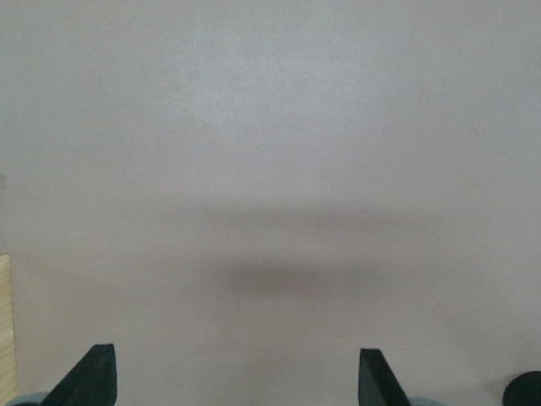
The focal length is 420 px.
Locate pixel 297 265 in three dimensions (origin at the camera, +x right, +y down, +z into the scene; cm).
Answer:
(3.7, 8.7, 57.9)

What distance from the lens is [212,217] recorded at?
571 millimetres

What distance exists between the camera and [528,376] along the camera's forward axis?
1.939ft

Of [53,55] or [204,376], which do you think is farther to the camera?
[204,376]

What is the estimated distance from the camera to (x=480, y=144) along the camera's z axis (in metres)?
0.546

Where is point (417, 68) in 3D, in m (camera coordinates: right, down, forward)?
(0.188, -0.174, 0.532)

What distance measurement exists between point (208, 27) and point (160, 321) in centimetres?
41.2

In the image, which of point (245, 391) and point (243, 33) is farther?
point (245, 391)

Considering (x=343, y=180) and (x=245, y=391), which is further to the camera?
(x=245, y=391)

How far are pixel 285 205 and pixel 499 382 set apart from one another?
41.0cm

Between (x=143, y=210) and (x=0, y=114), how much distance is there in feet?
0.758

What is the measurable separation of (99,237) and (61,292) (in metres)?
0.104

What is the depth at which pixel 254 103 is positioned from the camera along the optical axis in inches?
21.44

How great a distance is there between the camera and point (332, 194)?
1.843ft

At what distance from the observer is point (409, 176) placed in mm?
555

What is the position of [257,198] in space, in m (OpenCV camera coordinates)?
(-0.018, -0.006, 0.565)

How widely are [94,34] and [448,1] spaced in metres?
0.453

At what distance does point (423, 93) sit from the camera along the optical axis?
537 mm

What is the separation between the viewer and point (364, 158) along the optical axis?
55.3 centimetres

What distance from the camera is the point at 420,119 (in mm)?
542

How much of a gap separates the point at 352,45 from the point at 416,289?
34.2 cm
